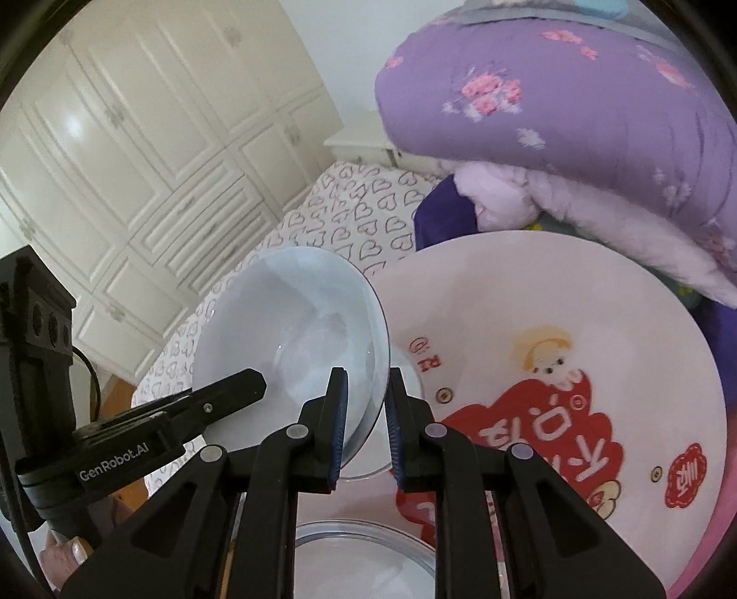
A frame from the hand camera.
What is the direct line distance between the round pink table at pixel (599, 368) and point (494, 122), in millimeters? Roughly 403 millimeters in a straight line.
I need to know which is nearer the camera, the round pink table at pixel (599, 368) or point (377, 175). The nearer one is the round pink table at pixel (599, 368).
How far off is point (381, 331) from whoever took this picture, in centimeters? About 10.6 centimeters from the camera.
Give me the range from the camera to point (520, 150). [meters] The depth is 0.382 meters.
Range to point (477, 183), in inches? It's 20.5 inches away.
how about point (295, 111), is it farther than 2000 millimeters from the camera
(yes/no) no
